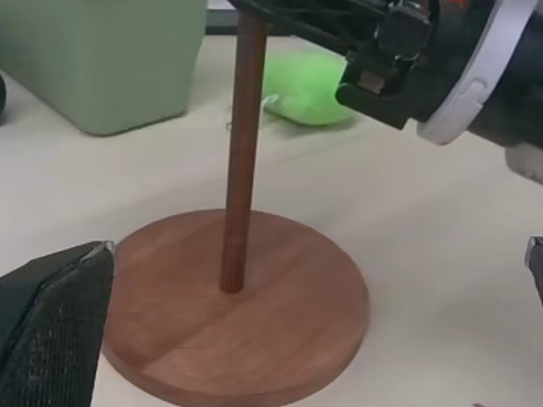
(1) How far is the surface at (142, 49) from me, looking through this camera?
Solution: The depth is 43 centimeters.
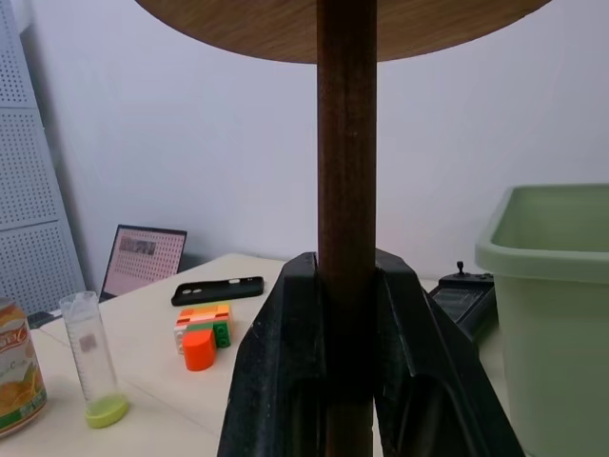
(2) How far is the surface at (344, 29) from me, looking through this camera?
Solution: The depth is 7 centimeters.
